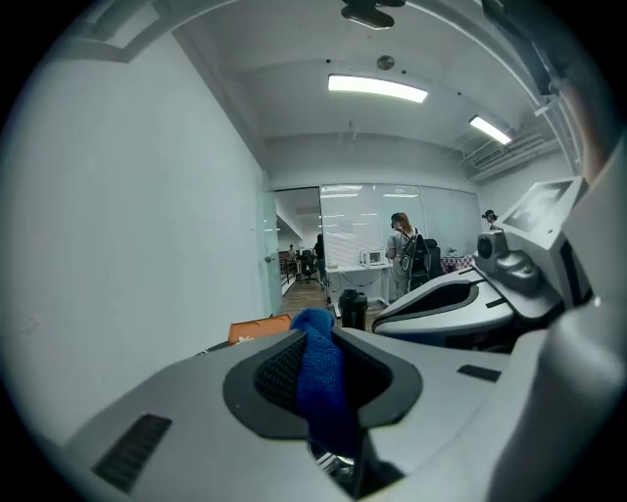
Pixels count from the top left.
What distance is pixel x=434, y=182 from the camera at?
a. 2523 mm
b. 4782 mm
a
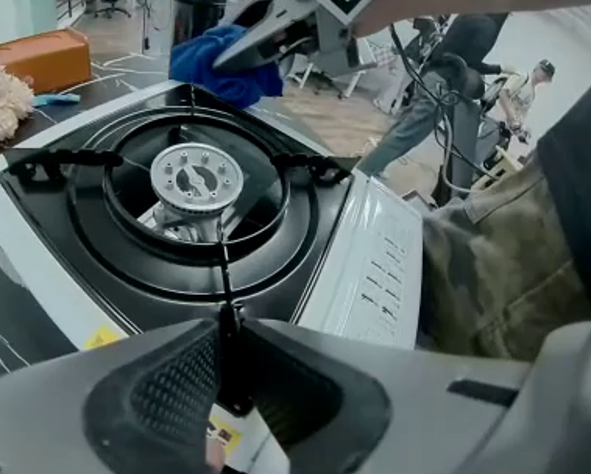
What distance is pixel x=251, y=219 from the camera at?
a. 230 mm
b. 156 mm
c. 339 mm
b
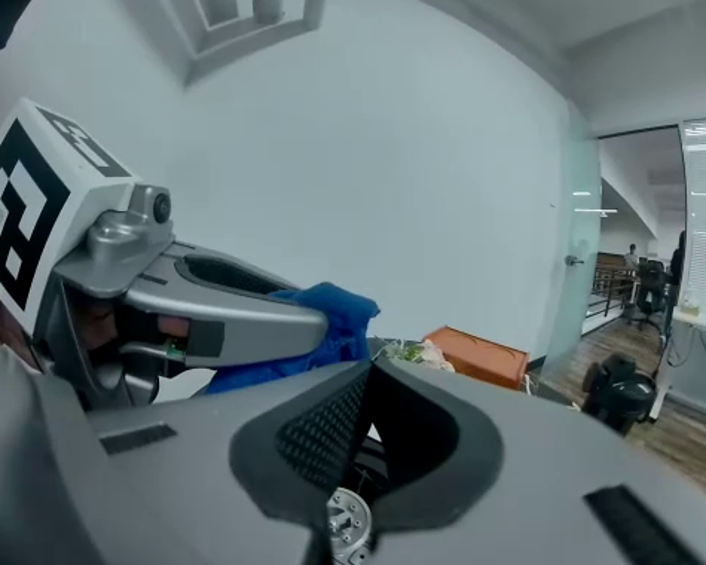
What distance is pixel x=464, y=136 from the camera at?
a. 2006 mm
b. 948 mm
b
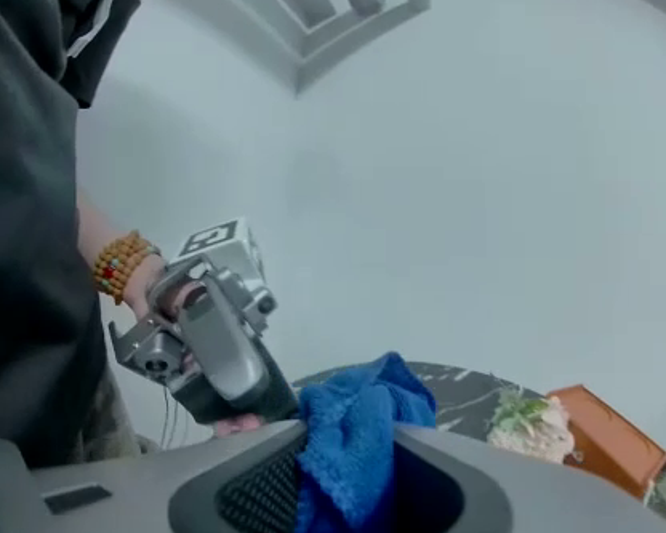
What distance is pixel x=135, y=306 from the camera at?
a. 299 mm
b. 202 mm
b
